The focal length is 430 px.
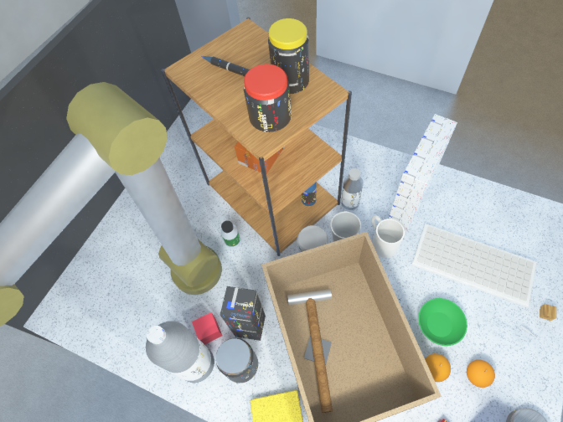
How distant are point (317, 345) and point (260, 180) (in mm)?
418

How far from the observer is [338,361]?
3.389 ft

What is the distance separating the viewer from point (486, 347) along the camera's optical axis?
3.367 feet

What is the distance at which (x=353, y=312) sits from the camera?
1.09m

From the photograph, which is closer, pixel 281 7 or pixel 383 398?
pixel 383 398

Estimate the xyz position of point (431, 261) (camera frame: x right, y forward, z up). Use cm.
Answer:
(39.9, 112.7, -13.5)

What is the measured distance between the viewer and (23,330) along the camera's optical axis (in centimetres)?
114.2

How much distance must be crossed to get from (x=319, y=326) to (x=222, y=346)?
0.26 meters

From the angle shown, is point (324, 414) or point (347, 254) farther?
point (347, 254)

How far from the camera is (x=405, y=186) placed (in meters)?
0.97

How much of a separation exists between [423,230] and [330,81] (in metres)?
0.53

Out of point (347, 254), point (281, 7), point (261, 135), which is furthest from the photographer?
point (281, 7)

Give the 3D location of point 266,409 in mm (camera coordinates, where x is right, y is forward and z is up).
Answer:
(-34, 969, -447)

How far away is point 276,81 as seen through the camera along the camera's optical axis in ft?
2.44

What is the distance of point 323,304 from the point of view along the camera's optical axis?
3.619 ft

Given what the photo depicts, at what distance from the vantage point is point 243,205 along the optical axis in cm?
124.9

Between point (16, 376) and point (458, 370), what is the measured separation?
1591 millimetres
